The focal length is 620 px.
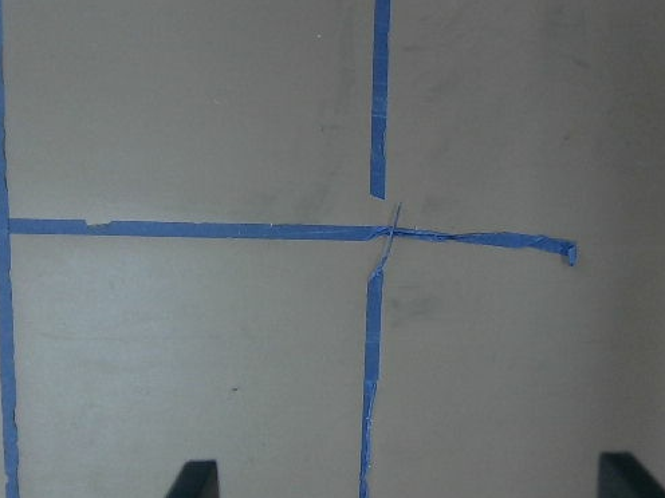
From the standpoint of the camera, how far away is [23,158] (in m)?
0.41

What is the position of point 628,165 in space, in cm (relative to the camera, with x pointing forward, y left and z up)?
(40.8, -19.7, 5.6)

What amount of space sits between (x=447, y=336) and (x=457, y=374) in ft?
0.09

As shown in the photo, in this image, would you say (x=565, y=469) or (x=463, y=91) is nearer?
(x=463, y=91)

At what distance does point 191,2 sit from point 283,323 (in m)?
0.22

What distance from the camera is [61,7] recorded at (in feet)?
1.30

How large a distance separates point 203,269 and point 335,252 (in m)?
0.09

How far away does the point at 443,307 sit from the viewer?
422 mm

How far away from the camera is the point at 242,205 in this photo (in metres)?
0.41

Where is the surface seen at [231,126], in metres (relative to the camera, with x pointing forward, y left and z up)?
(0.405, 0.065, 0.079)

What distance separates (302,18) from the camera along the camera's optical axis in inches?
15.58

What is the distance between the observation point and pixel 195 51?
15.70 inches

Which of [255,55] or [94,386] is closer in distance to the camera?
[255,55]

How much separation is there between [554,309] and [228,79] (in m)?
0.27

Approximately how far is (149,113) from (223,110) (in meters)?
0.05

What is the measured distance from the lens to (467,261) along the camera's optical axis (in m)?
0.42

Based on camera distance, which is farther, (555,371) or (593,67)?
(555,371)

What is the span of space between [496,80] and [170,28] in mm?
211

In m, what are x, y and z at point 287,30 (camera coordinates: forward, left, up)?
(0.397, 0.028, 0.139)

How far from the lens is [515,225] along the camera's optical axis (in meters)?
0.41

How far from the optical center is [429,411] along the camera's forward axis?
0.43 metres
